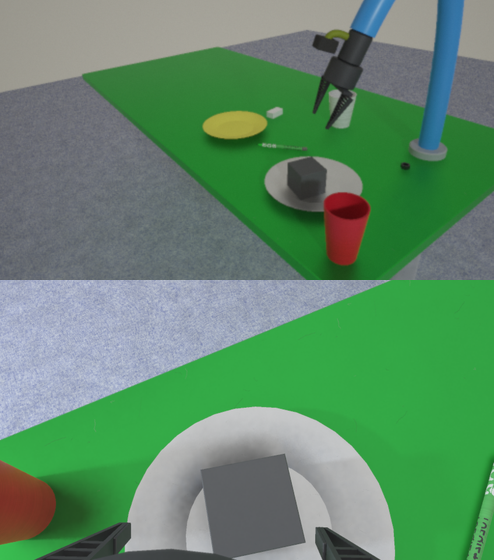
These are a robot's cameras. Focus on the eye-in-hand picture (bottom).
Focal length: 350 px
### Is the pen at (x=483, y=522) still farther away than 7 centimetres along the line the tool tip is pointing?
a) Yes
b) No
a)

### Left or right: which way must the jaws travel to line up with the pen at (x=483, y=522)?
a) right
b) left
a)

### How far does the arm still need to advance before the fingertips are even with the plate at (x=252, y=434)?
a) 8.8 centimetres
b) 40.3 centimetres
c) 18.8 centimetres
c)

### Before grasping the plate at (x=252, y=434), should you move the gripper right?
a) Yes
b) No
a)

